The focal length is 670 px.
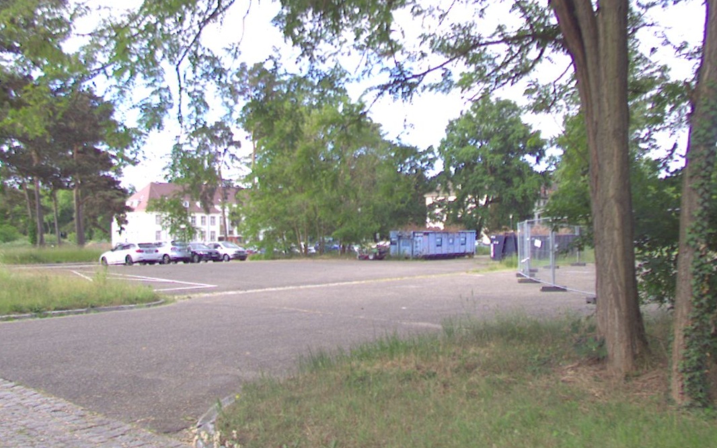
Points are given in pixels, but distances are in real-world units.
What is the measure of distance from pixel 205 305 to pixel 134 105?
12.4m

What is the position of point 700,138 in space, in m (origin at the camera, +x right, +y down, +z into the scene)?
(2.57, -0.63, 5.15)

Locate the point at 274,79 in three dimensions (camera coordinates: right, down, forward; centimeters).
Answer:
(-71, -118, 563)

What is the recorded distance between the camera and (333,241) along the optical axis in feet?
136

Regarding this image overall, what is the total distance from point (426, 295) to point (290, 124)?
559 inches

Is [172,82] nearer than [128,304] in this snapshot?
Yes

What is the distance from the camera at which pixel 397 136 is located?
708 centimetres

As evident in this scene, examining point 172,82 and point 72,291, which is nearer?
point 172,82

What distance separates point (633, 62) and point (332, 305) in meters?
11.0

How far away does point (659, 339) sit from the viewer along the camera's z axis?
6.14 meters

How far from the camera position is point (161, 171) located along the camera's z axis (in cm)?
673

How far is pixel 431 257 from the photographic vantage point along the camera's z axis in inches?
1620

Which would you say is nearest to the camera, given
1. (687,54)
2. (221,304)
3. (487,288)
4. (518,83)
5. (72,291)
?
(687,54)

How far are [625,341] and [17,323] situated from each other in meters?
11.8

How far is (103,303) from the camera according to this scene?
1526cm

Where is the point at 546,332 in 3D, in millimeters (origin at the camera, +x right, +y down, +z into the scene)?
(2254, 1271, 8154)

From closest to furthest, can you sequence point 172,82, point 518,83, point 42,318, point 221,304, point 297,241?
1. point 172,82
2. point 518,83
3. point 42,318
4. point 221,304
5. point 297,241

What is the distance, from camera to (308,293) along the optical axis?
19.8 m

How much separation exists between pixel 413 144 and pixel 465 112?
6.11 ft

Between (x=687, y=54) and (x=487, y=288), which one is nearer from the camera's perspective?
(x=687, y=54)

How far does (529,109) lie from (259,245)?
33856 mm

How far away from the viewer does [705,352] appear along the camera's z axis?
20.7 feet

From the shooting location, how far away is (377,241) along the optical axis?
41.7 meters
